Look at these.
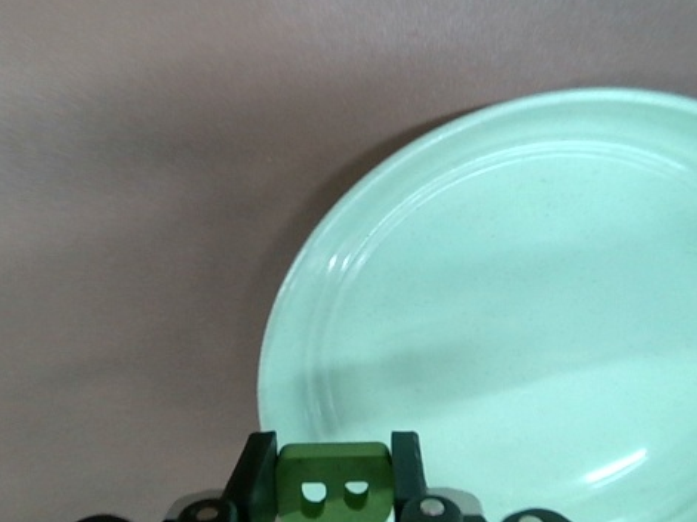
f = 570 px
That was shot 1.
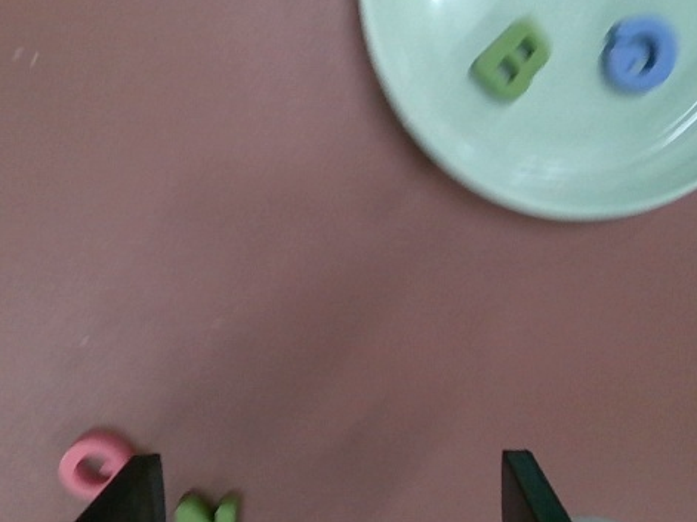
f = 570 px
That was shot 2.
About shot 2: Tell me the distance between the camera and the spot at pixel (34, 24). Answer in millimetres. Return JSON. {"value_mm": 245}
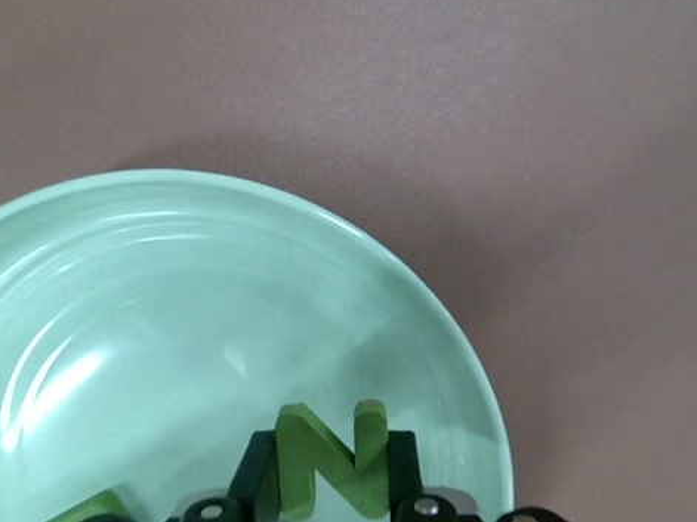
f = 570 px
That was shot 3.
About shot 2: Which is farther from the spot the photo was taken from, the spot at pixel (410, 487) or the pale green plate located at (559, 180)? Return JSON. {"value": "spot at pixel (410, 487)"}
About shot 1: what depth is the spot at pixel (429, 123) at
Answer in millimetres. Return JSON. {"value_mm": 181}
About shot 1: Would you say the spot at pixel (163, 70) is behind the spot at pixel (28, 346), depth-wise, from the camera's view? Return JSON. {"value": false}
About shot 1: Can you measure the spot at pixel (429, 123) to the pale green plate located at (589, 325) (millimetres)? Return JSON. {"value_mm": 91}
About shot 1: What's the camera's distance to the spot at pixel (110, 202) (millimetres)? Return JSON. {"value_mm": 193}
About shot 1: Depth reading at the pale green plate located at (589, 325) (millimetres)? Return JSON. {"value_mm": 198}
